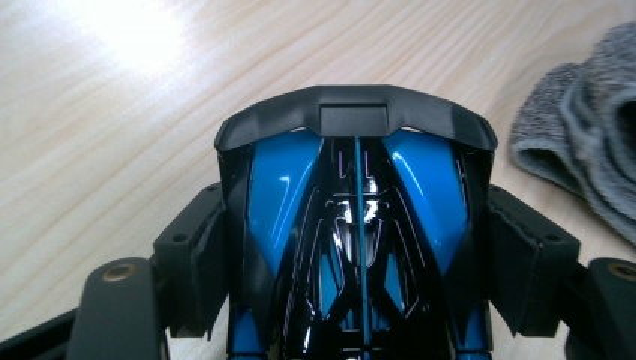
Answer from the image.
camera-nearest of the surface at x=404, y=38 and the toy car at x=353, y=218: toy car at x=353, y=218
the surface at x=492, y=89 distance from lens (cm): 17.2
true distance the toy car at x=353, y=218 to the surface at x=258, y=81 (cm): 11.1
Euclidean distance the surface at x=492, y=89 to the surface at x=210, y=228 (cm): 16.4
